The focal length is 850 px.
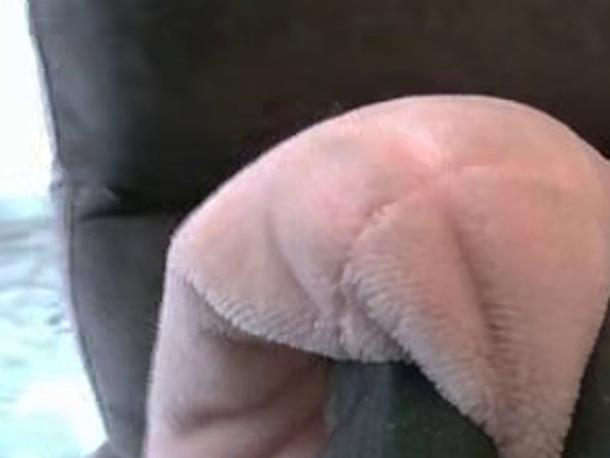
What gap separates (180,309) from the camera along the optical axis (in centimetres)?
10.2

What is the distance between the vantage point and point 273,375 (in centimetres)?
9.8

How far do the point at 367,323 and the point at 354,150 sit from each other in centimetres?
1.7

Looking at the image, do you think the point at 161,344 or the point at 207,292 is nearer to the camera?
the point at 207,292

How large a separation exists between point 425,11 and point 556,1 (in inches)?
3.57

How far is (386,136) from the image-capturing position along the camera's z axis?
0.076m

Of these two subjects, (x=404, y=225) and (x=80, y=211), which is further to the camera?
(x=80, y=211)

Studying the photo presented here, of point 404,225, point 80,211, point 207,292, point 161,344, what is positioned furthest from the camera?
point 80,211

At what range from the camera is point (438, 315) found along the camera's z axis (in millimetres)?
64

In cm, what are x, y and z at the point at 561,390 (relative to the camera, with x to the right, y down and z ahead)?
(2.0, 1.3, 6.3)

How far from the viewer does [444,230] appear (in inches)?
2.60

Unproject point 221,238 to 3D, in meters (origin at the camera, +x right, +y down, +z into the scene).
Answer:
(-0.008, 0.001, 0.087)

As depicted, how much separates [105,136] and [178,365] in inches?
18.63

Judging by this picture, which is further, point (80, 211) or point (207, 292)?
point (80, 211)

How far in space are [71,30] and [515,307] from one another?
21.08 inches

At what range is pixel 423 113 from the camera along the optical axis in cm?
7.8

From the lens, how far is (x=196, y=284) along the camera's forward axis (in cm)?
9.1

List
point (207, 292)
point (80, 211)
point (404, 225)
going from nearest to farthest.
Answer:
point (404, 225), point (207, 292), point (80, 211)

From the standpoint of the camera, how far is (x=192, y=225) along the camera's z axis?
3.72 inches

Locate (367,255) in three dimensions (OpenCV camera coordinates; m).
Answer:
(0.005, 0.002, 0.067)

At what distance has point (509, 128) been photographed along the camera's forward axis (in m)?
0.076

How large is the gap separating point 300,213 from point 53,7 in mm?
531
